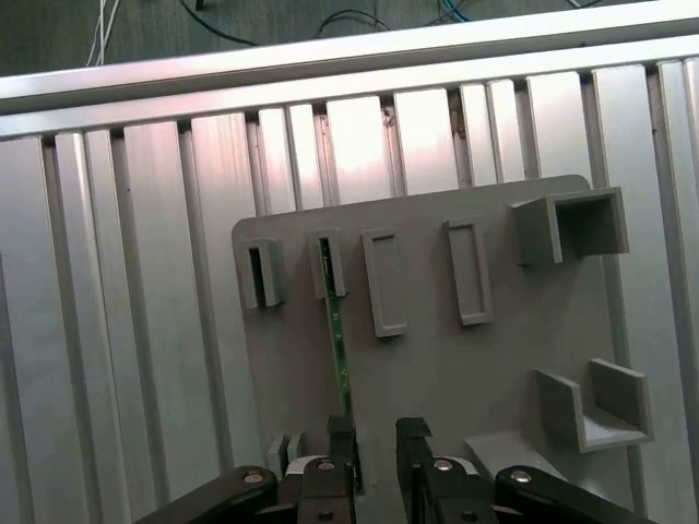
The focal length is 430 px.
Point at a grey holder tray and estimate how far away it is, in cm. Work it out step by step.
Location: (476, 330)
Opposite edges: (255, 385), (611, 338)
Span in pixels = √((611 - 255)² + (385 - 338)²) = 359 px
True span ≈ 20.5 cm
Distance from the camera = focal length · true span / span in pixels = 430 · 20.5 / 359 = 24.6 cm
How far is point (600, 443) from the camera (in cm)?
20.9
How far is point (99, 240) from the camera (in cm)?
25.1
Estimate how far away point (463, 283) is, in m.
0.236
